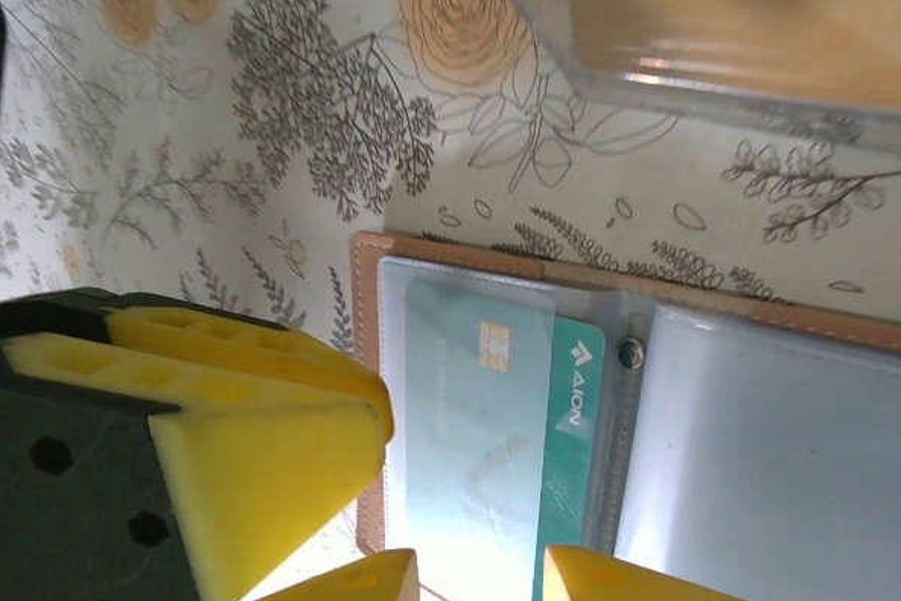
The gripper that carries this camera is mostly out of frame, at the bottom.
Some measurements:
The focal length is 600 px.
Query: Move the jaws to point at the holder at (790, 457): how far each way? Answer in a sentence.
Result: The end effector points straight at the holder at (790, 457) after shifting 5.9cm right and 0.6cm up.
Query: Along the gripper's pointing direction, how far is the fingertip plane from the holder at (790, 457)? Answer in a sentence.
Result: Depth-wise, along the approach, the holder at (790, 457) lies in front of the fingers by 2.3cm.
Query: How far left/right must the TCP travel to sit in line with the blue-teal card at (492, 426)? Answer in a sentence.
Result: The lateral offset of the blue-teal card at (492, 426) from the gripper fingertips is 0.3cm right.
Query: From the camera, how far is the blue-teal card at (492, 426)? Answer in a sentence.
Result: The camera's distance to the blue-teal card at (492, 426) comes out to 14.0cm.
